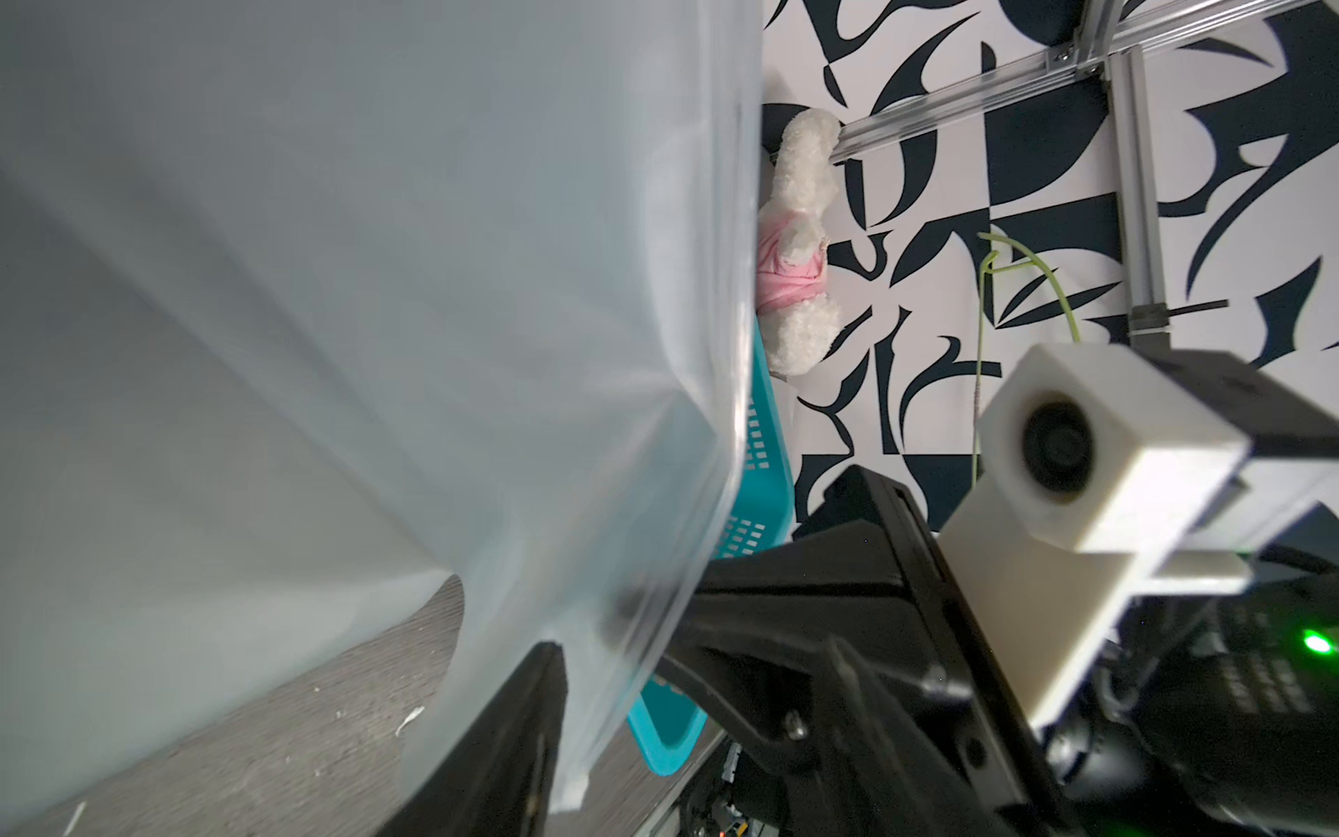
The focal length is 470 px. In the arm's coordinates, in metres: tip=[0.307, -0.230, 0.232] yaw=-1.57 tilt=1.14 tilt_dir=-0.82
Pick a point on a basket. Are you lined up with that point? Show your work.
Basket: pixel (667, 722)
Going straight down, the gripper lands at: (277, 578)
Gap right in the image ~ 0.173 m
Gap up in the image ~ -0.092 m
Image right, in the arm's axes = (cos(yaw), sin(yaw)) = (cos(-1.57), sin(-1.57)) = (0.001, -1.000)
Image up, in the arm's axes = (-sin(yaw), cos(yaw)) = (1.000, 0.001)
Move = gap right * image right + gap up * image up = 0.173 * (0.001, -1.000) + (-0.092) * (1.000, 0.001) = (-0.092, -0.173) m
Target = tip + move = (0.307, -0.230) + (-0.092, -0.173) = (0.215, -0.403) m
Distance to move = sqrt((-0.092)**2 + (-0.173)**2) = 0.196 m
Lined up (within 0.02 m)? 0.196 >= 0.02, so no
